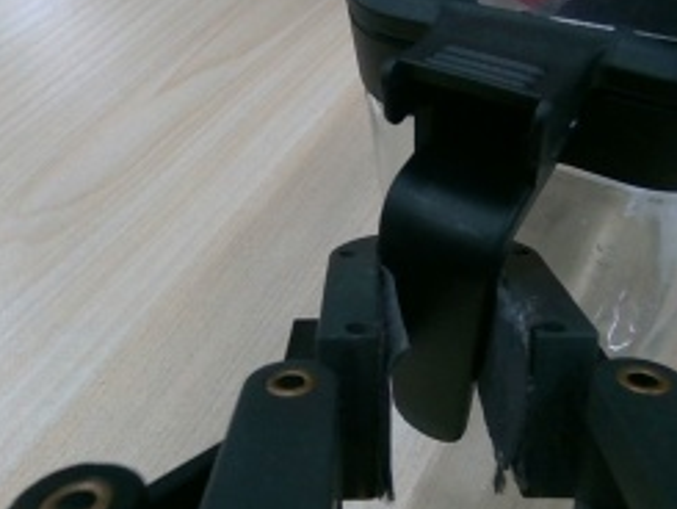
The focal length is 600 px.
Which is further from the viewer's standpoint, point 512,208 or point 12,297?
point 12,297

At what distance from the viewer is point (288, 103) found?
22.2 cm

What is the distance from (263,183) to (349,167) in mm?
29

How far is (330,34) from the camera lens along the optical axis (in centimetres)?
24.6

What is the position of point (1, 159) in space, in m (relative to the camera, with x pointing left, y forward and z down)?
(0.123, 0.228, -0.035)

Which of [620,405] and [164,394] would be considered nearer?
[620,405]

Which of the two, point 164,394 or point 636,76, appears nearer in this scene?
point 636,76

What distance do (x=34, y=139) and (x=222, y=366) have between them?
0.434 ft

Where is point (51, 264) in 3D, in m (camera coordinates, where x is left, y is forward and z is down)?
(0.088, 0.192, 0.003)

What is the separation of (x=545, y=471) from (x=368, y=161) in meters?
0.137

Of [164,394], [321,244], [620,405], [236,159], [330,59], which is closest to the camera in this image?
[620,405]

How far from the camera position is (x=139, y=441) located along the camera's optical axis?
0.494 feet

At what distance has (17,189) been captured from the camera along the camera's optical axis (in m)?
0.216

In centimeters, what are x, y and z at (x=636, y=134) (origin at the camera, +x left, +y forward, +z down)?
(-3.9, 7.4, -1.6)

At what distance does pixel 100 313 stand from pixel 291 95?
4.07 inches

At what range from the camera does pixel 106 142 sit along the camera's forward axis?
0.225 meters

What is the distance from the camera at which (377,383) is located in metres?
0.073

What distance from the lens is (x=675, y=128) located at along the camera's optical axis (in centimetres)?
7.1

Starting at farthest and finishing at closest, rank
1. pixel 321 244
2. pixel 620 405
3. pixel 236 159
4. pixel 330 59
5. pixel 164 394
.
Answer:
pixel 330 59
pixel 236 159
pixel 321 244
pixel 164 394
pixel 620 405

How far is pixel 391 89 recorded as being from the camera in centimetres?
7.6

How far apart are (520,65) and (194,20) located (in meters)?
0.230

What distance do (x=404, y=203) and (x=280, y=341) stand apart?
93 millimetres

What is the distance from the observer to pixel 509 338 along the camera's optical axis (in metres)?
0.077
